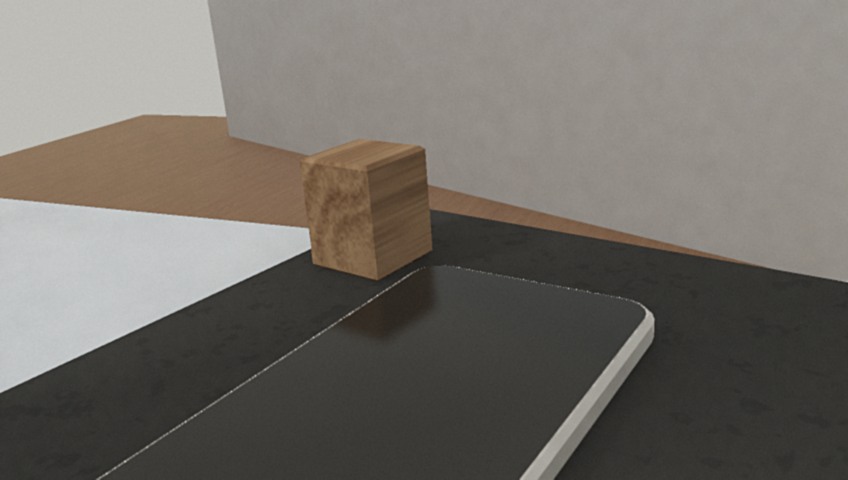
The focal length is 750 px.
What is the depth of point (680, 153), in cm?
259.9
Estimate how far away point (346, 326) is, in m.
0.202
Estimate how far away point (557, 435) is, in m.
0.152
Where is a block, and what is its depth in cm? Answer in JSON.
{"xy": [367, 207], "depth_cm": 23.9}
